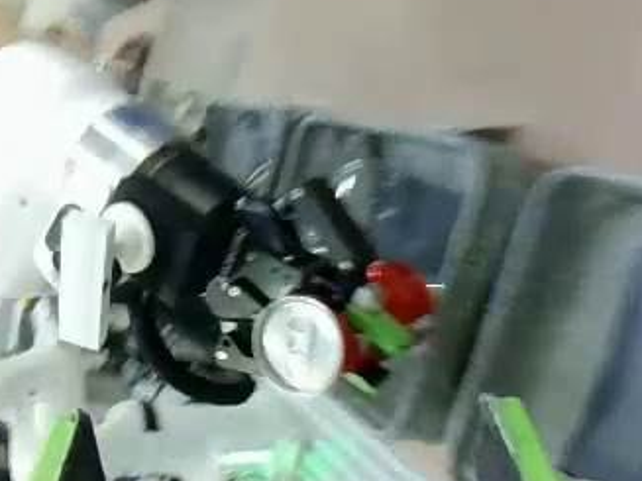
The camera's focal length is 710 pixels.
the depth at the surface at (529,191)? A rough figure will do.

49cm.

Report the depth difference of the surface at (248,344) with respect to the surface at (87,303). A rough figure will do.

7cm.

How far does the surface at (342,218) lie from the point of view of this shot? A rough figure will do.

38cm.

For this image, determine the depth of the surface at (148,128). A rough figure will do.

42cm.

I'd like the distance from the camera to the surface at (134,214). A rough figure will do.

37cm.

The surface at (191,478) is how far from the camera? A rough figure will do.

102cm.

